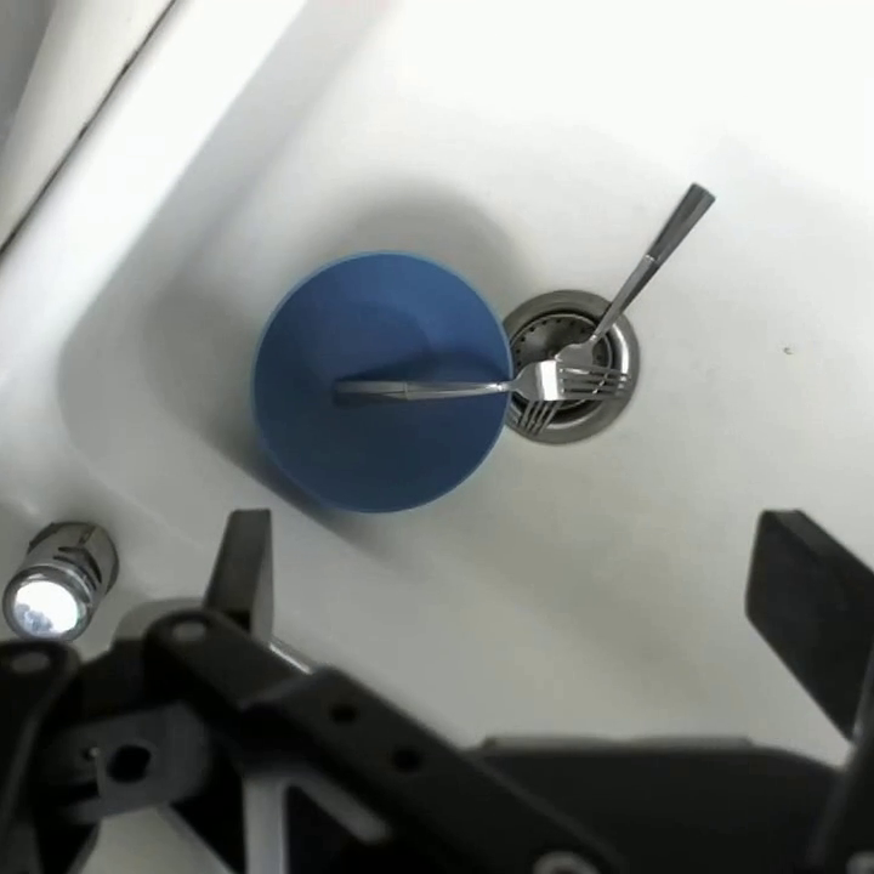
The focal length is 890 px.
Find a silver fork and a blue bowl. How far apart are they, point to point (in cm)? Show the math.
Silver fork: pixel (548, 380), depth: about 64.3 cm
Blue bowl: pixel (385, 319), depth: about 62.2 cm
Gap across the image: about 12.5 cm
Depth gap = 64.3 - 62.2 = 2.1 cm
Distance = sqrt(gap across the image^2 + depth gap^2) = sqrt(12.5^2 + 2.1^2) = 12.7 cm
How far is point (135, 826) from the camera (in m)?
0.466
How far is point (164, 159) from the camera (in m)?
0.414
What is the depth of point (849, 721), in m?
0.132
